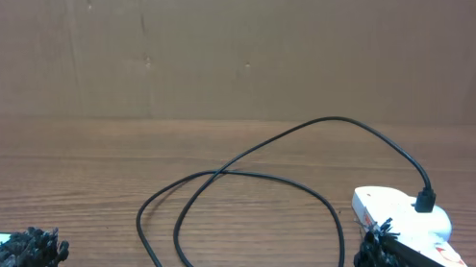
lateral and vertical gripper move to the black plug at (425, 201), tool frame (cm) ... right 19.8, down 10.7
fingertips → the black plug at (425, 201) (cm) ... 27.8
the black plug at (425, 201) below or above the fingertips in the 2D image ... above
